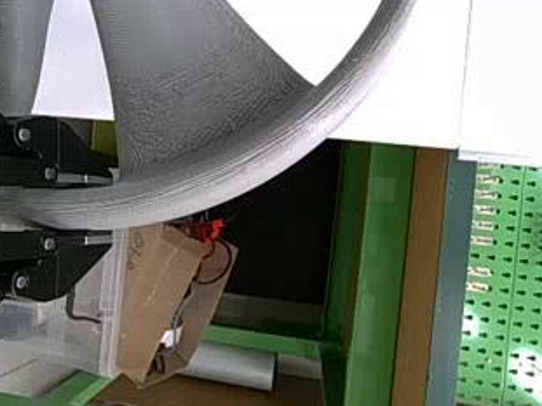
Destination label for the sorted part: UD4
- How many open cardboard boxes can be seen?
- One
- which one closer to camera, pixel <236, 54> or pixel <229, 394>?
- pixel <236, 54>
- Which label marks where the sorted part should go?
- UD4
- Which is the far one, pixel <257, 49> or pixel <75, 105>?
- pixel <75, 105>
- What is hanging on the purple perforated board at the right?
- The perforated board is green, not purple, and it has small metal pieces on it.
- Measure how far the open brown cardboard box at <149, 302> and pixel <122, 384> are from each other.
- 56.0 cm
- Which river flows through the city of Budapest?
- The Danube flows through Budapest.
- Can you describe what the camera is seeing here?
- A large grey curved part with a rim and broad spokes fills much of the upper left, with black gripper parts at the left edge. Below it are an open cardboard box holding cables, a clear plastic container and a pale cylinder, around a green frame. On the right is a green perforated board with small metal pieces on it, and the area at the top is bright white.
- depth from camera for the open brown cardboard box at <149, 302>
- 72.3 cm
